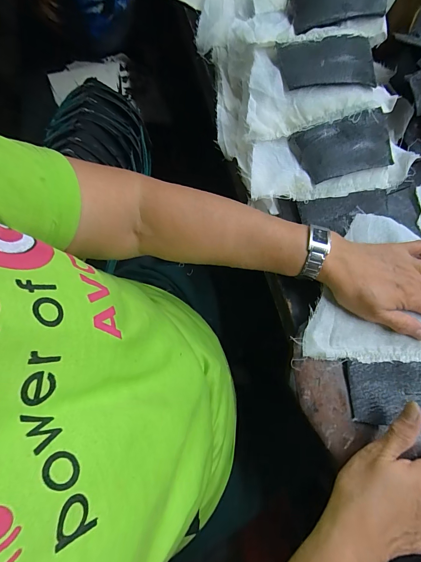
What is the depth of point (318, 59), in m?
0.342
